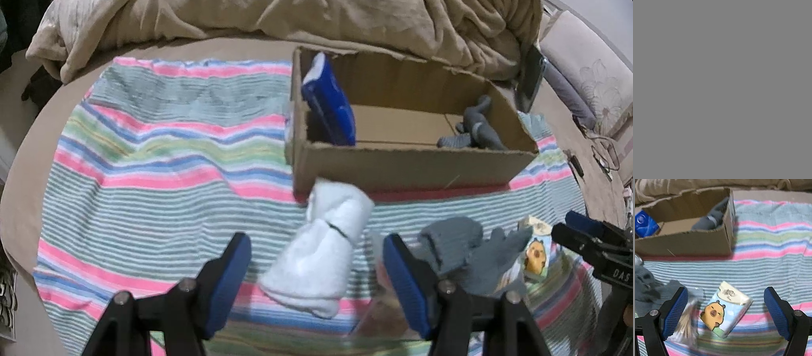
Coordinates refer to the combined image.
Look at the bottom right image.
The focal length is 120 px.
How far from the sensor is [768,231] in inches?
8.56

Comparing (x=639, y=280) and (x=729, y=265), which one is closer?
(x=639, y=280)

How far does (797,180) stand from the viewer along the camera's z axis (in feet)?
0.918

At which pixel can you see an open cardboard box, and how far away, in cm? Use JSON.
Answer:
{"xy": [688, 243], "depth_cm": 17.3}

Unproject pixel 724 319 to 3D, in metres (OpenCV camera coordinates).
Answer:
(0.001, 0.063, 0.137)

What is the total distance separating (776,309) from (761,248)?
0.122 m

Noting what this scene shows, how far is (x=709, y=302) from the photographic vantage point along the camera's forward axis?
0.156 m

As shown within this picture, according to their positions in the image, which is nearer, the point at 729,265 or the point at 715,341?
the point at 715,341

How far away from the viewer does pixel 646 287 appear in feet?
0.462

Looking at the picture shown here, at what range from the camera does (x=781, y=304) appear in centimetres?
8.5

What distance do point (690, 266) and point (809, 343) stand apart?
0.224m

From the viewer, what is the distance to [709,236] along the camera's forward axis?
0.154 meters

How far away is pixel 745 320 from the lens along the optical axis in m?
0.149

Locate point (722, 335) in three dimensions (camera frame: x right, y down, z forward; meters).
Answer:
(-0.002, 0.084, 0.133)

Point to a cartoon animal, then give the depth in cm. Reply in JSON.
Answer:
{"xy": [713, 316], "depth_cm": 14.4}

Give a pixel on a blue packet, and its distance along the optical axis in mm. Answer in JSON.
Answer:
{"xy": [644, 224], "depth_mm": 237}

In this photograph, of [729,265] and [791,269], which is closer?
[791,269]

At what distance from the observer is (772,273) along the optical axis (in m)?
0.165

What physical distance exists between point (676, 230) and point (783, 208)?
0.262 meters

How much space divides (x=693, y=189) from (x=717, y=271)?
392mm
